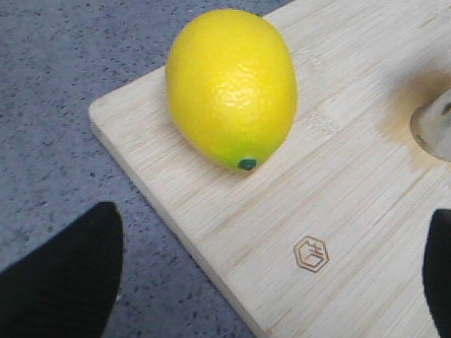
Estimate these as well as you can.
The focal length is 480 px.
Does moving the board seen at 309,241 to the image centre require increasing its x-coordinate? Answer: no
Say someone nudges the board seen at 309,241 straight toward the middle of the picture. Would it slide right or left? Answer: left
